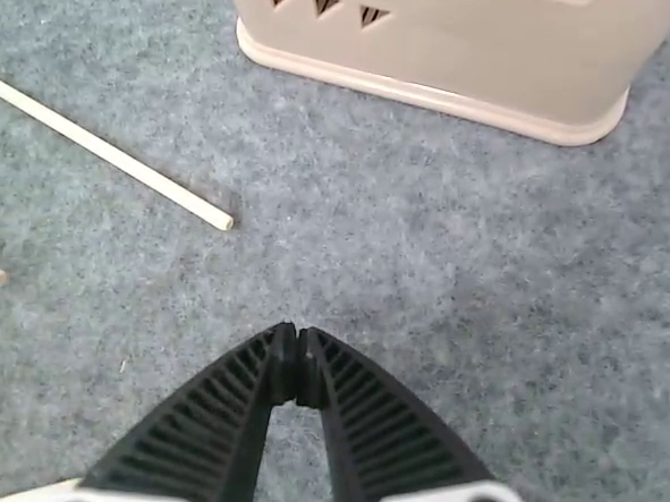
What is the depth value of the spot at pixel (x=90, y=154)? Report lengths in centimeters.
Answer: 19.4 centimeters.
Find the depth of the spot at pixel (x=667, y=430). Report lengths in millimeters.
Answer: 142 millimeters.
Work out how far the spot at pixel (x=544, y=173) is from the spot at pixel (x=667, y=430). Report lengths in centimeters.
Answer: 8.5 centimeters.
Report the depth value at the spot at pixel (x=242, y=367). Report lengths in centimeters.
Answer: 10.8 centimeters.
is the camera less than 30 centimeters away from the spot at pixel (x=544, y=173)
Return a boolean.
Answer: True
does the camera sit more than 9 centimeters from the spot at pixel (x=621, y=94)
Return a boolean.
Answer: True
